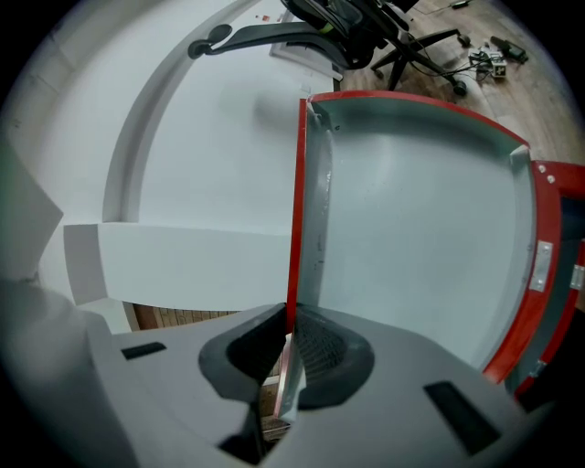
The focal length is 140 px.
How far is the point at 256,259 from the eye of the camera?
2.147 ft

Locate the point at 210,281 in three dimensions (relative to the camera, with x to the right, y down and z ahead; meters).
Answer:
(-0.385, 0.211, 0.587)

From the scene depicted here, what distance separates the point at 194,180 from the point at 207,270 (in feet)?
1.689

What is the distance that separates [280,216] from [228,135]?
0.610 metres

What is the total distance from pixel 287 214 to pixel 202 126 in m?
0.794

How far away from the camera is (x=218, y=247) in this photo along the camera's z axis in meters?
0.589

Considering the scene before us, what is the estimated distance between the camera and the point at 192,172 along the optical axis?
0.656 m

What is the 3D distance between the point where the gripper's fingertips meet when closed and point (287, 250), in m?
0.598

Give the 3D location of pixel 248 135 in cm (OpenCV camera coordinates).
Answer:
(-27.5, -64.1, 74.0)

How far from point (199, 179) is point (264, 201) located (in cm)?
40.8

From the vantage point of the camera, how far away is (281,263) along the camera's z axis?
70.2cm

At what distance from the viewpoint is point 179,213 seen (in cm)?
65.7

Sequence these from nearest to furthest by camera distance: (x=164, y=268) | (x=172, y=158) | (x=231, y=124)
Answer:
(x=164, y=268), (x=172, y=158), (x=231, y=124)

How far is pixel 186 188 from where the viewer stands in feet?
2.155

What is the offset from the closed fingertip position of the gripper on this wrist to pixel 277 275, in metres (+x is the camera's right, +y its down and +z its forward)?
(-0.067, 0.149, 0.593)

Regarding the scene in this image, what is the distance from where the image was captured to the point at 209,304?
59.3 cm

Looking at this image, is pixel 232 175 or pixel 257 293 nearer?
pixel 257 293

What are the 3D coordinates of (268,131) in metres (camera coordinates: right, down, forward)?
(-0.154, -0.701, 0.779)

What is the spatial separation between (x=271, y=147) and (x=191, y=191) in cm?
56.4

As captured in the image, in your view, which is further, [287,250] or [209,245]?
[287,250]

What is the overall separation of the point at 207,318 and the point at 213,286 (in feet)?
1.334

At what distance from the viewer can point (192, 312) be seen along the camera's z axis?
73.1 cm

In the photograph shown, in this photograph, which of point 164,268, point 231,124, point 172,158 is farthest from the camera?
point 231,124

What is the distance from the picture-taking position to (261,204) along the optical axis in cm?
82.2

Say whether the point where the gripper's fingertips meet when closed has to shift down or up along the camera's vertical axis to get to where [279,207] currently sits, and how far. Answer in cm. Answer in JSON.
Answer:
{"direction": "up", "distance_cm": 23.6}

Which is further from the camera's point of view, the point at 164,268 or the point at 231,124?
the point at 231,124
